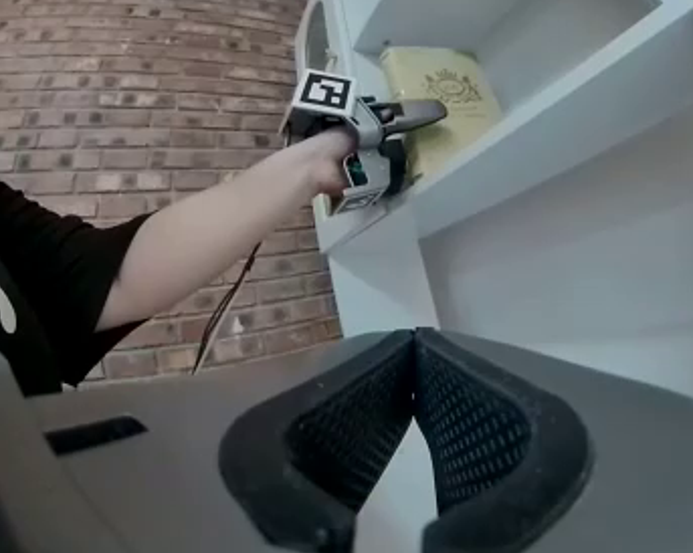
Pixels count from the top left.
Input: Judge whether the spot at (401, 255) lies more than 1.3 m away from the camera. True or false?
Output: false
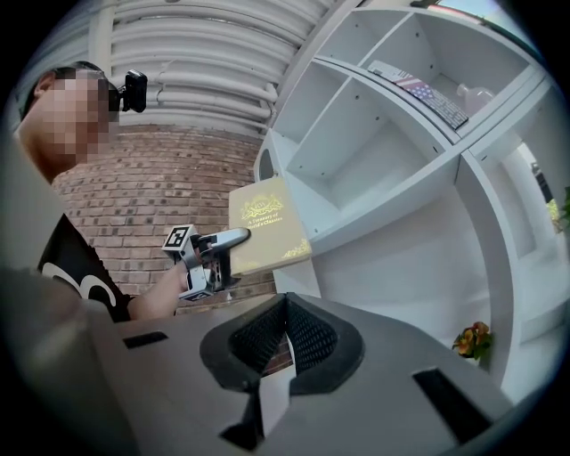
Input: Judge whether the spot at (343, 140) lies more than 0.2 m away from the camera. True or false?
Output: true
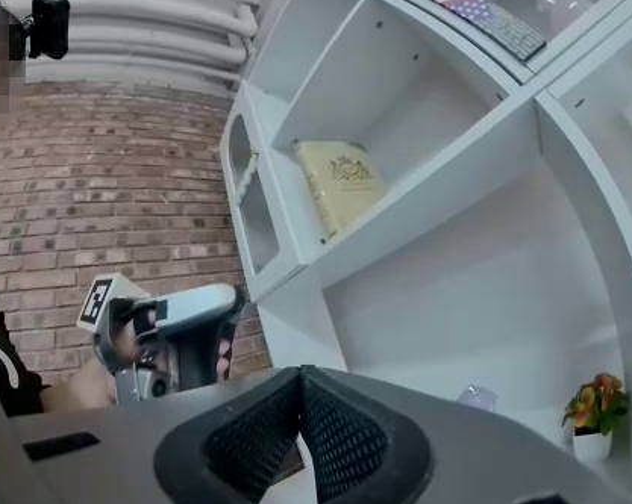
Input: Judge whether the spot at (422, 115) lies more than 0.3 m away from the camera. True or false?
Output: true
